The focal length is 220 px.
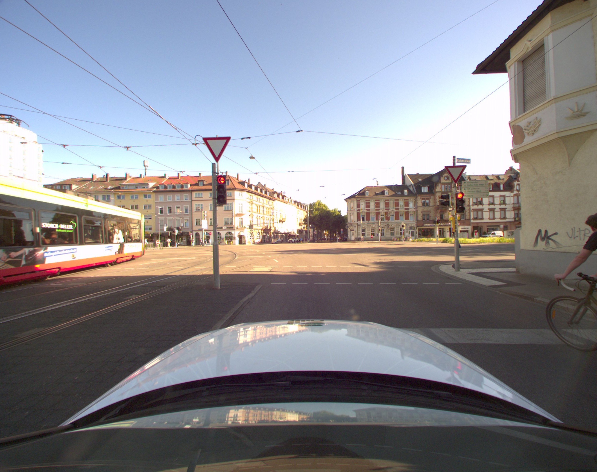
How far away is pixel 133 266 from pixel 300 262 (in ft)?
28.6

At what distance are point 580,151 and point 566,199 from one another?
1250mm

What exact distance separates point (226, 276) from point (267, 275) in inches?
57.6

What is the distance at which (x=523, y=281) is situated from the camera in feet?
21.7

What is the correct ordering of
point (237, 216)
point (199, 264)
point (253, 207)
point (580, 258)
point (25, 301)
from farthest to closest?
point (253, 207)
point (237, 216)
point (199, 264)
point (25, 301)
point (580, 258)

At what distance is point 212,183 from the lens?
6.30 meters

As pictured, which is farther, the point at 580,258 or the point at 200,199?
the point at 200,199

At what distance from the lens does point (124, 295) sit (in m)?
5.69

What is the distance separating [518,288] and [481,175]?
231ft

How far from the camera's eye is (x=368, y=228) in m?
57.4

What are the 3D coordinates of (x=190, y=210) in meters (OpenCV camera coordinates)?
(-29.38, -6.11, 58.34)

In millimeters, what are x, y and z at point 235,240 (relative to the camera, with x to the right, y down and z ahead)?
(-17538, 1483, 58026)

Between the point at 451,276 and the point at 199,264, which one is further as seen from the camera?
the point at 199,264

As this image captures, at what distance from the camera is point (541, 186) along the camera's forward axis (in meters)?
6.87

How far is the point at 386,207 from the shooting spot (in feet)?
188

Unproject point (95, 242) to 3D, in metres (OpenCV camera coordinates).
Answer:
(-9.91, 0.36, 10.67)

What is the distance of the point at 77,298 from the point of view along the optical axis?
5536mm

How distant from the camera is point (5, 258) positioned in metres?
6.32

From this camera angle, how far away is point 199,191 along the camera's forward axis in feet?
191

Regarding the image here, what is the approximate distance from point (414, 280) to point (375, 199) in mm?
53333

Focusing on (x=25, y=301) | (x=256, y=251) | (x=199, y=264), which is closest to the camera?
(x=25, y=301)

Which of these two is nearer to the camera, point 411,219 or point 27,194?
point 27,194

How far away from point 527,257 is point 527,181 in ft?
8.09
